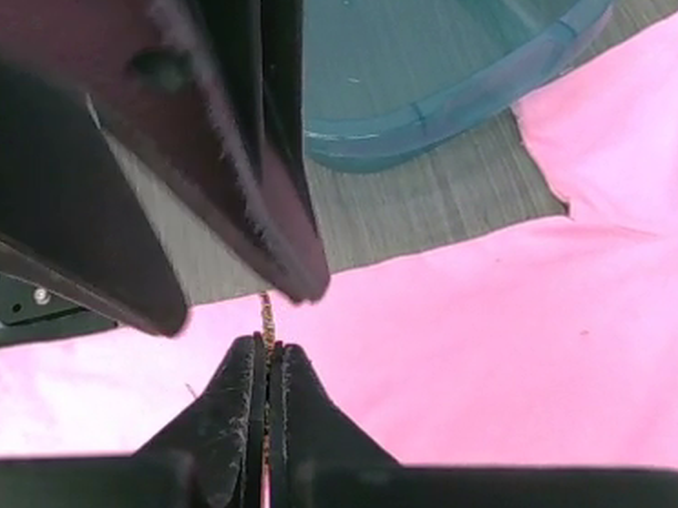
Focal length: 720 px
Question: Pixel (480, 11) or pixel (319, 425), farther from camera? Answer in a sentence.
Answer: In this photo, of pixel (480, 11) and pixel (319, 425), the more distant one is pixel (480, 11).

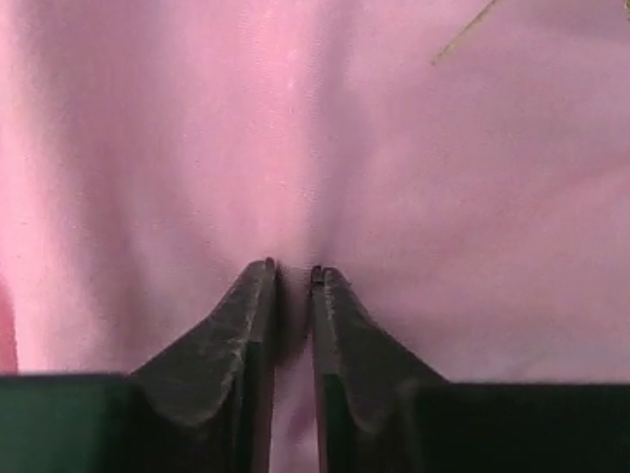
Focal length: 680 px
Question: Pixel (14, 33) or pixel (361, 356), farther from camera? Answer in a sentence.
Answer: In this photo, of pixel (14, 33) and pixel (361, 356), the more distant one is pixel (14, 33).

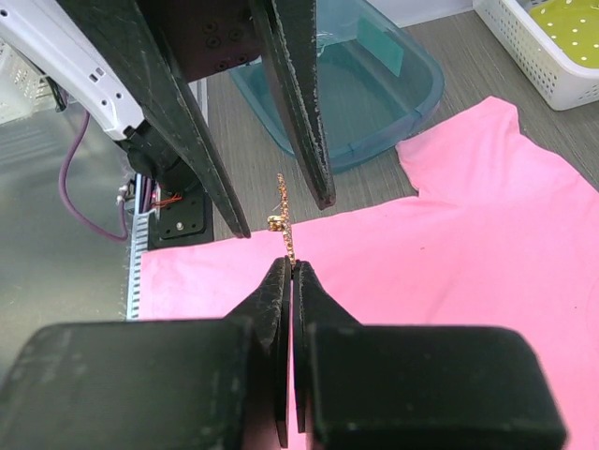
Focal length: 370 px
Question: Pixel (296, 180) or pixel (94, 23), farther from camera? Answer in a sentence.
Answer: In this photo, of pixel (296, 180) and pixel (94, 23), the more distant one is pixel (296, 180).

